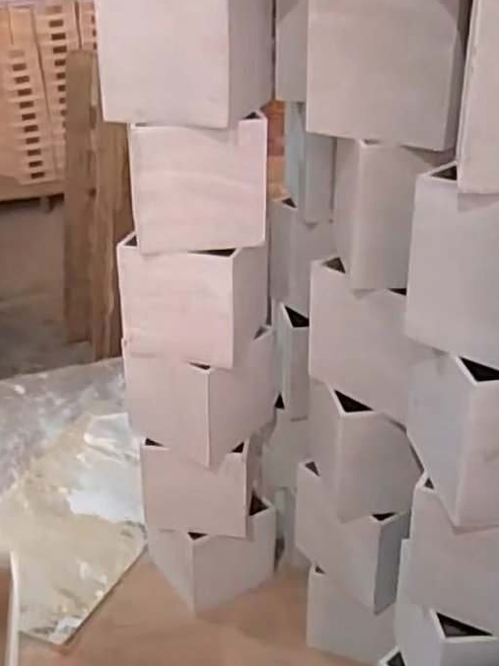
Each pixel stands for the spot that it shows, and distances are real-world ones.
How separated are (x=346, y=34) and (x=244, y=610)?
0.601 m

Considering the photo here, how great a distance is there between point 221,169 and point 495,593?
38.8 cm

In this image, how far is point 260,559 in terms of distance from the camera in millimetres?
860

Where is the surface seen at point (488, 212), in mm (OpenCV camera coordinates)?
(133, -67, 449)

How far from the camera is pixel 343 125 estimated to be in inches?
22.30

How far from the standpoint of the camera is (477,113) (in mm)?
423

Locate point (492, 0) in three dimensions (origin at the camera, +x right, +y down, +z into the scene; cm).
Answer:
(11.8, -16.4, 39.9)

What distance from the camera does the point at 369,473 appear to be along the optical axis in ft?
2.114

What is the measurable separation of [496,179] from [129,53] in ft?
1.022

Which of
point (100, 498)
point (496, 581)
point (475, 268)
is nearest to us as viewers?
point (475, 268)

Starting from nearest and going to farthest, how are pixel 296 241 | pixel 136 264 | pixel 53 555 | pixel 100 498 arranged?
pixel 136 264, pixel 296 241, pixel 53 555, pixel 100 498

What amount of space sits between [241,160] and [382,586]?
399mm

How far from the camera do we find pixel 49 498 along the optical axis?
1000 millimetres

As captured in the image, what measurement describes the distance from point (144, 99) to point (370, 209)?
0.661 feet

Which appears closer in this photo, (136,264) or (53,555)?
(136,264)

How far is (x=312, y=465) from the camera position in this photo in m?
0.746

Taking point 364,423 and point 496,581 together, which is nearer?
point 496,581

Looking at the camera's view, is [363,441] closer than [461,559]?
No

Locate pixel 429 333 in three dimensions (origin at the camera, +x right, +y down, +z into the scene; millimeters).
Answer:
(114, 1, 505)

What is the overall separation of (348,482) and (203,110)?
329 millimetres

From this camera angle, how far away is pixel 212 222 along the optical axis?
0.661 m

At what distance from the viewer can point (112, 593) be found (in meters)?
0.859

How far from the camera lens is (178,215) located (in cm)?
65.5
